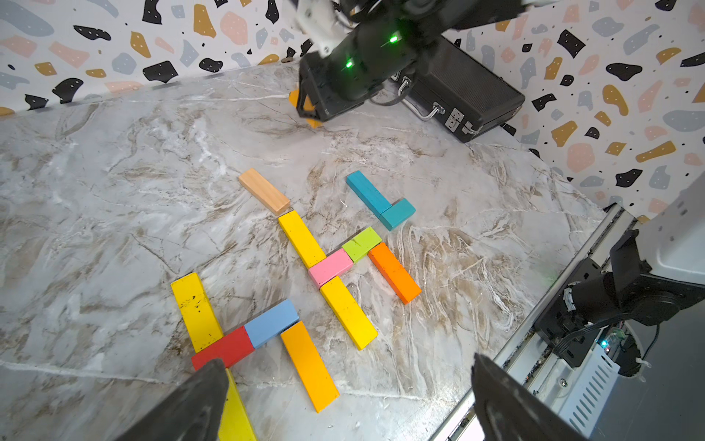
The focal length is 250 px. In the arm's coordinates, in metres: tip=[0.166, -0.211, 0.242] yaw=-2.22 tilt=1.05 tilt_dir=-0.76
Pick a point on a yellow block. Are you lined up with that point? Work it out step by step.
Yellow block: pixel (235, 413)
Spot straight below the gripper: (311, 389)
Offset right in the image ~ -0.076 m
Offset up in the image ~ -0.020 m
Image right, in the arm's axes = (cos(yaw), sin(yaw)) = (cos(-2.22), sin(-2.22)) = (-0.605, -0.797)
Image up, in the arm's axes = (-sin(yaw), cos(yaw)) = (0.797, -0.605)
Move = offset right * image right + offset up * image up = -0.076 * (-0.605, -0.797) + (-0.020) * (0.797, -0.605) = (0.030, 0.073) m
New position = tip + move = (0.166, -0.211) + (0.030, 0.073) = (0.196, -0.138) m
Distance to move = sqrt(0.030**2 + 0.073**2) = 0.079 m
Lined up (within 0.02 m)? 0.079 >= 0.02, so no
